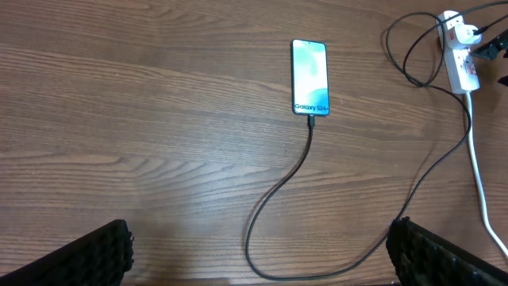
Q: Is it a move to the right to line the TCP up with the phone? Answer yes or no.
A: Yes.
Q: What's the z-distance of the phone from the camera? Report lengths in cm. No need to be exact. Reply in plain English.
A: Close to 51cm.
